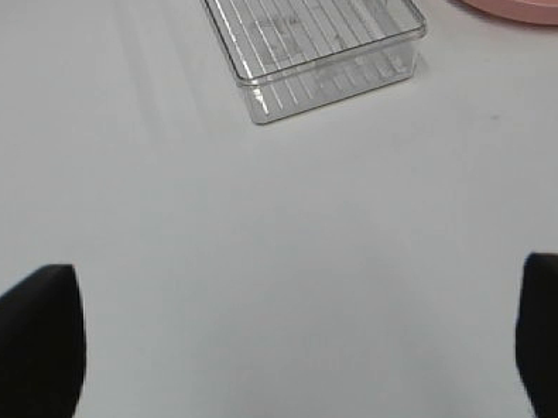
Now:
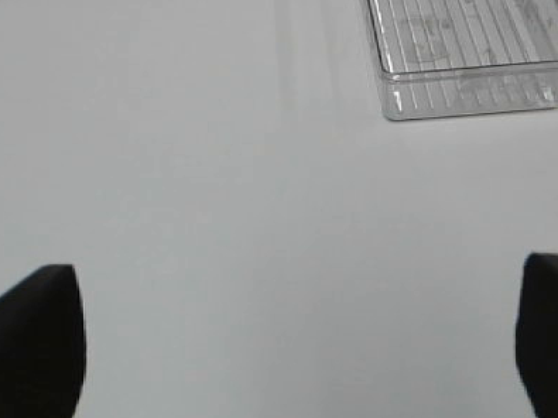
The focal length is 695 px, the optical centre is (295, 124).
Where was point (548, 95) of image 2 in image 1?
[400, 67]
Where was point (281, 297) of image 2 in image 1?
[189, 325]
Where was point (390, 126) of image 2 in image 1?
[261, 129]
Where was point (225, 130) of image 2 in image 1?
[96, 173]
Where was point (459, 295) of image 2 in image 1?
[359, 276]
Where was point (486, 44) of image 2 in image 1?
[334, 31]
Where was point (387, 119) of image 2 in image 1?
[256, 123]
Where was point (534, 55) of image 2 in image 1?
[379, 33]
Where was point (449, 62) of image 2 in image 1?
[304, 56]
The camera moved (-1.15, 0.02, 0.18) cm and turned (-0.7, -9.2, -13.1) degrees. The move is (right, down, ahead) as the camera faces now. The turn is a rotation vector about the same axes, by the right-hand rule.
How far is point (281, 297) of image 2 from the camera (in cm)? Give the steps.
Match in image 1: (189, 325)
Lens distortion: small
With the camera's turn undone = (189, 325) rotated by (0.7, 9.2, 13.1) degrees = (260, 297)
Shift in x = 260 − 281 = -21 px
Pixels from centre = 260 − 295 = -35 px
Depth = (focal length × move right − pixels from centre × move ahead) / shift = (695 × (-1.15) − (-35) × 0.18) / (-21) = (-799.25 − (-6.3)) / (-21) = -792.95 / (-21) = 37.8 cm
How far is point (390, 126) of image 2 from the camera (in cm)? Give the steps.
Match in image 1: (261, 129)
Lens distortion: small
With the camera's turn undone = (261, 129) rotated by (0.7, 9.2, 13.1) degrees = (373, 125)
Shift in x = 373 − 390 = -17 px
Pixels from centre = 373 − 295 = 78 px
Depth = (focal length × move right − pixels from centre × move ahead) / shift = (695 × (-1.15) − 78 × 0.18) / (-17) = (-799.25 − 14.04) / (-17) = -813.29 / (-17) = 47.8 cm
